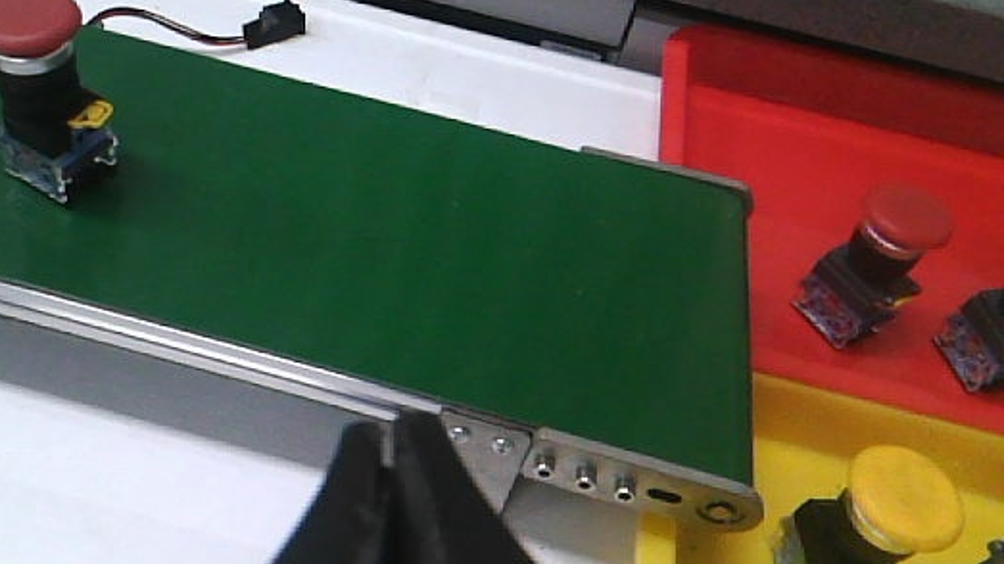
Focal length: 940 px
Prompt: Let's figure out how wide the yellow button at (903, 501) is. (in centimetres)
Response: 3.6 cm.

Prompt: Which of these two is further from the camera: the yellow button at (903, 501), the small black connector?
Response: The small black connector.

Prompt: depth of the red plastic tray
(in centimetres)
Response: 57.0 cm.

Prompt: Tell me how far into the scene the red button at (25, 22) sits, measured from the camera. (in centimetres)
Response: 31.9 cm.

